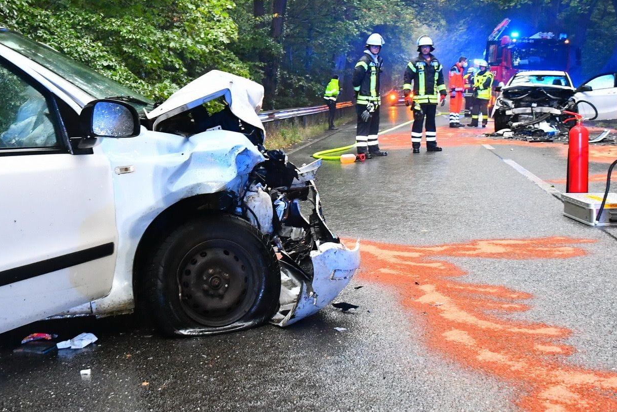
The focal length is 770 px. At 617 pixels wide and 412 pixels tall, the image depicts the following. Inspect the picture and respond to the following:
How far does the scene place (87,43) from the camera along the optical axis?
10.0 metres

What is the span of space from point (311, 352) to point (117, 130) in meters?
1.60

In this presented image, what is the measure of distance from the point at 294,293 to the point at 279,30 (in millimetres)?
21862

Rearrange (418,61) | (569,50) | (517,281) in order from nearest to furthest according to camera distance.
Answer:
(517,281), (418,61), (569,50)

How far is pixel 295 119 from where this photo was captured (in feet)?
73.1

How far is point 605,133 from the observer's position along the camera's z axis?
17.1 meters

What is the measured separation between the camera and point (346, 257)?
4595 millimetres

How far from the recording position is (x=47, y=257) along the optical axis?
3.80 meters

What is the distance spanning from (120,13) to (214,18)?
6.67 feet

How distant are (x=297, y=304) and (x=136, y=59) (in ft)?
26.7

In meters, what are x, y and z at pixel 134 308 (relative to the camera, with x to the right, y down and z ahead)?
(-0.97, 0.57, 4.26)

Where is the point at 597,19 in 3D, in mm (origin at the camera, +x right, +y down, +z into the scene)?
(14440, -9331, 38869)

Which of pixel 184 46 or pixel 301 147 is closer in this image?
pixel 184 46

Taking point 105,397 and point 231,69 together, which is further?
point 231,69

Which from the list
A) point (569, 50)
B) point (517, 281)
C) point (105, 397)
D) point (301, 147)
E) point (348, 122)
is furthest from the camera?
point (348, 122)

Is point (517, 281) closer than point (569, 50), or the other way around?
point (517, 281)

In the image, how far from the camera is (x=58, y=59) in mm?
4501

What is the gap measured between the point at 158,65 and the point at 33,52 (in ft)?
24.8

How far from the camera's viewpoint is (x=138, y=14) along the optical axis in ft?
38.8

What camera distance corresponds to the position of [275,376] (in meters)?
3.90

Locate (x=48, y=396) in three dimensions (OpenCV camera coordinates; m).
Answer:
(-1.26, 0.92, 3.69)

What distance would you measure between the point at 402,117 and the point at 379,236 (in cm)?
2925

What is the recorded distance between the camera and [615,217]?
7973mm
